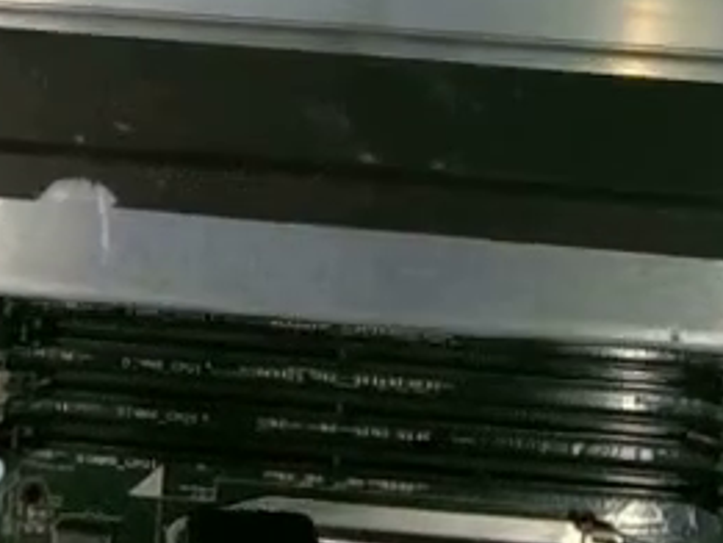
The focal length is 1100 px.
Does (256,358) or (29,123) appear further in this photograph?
(256,358)

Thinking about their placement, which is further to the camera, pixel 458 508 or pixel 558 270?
pixel 458 508

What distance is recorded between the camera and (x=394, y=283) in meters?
0.079

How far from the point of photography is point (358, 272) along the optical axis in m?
0.078

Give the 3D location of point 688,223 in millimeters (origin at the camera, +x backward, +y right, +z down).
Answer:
(-81, 22, -4)

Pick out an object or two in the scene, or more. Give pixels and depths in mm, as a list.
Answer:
- computer case (128, 250): 76 mm

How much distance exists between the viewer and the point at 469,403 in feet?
0.763

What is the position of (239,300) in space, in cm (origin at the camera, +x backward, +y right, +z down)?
(-7.7, -0.9, 0.2)

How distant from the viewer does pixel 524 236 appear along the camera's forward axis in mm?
80

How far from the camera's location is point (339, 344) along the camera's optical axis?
22.8 centimetres

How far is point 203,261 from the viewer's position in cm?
7.7

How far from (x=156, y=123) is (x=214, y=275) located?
1.1 centimetres

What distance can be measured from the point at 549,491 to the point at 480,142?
0.548 ft

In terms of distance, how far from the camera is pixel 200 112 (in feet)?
0.251

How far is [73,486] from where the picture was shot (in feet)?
0.736
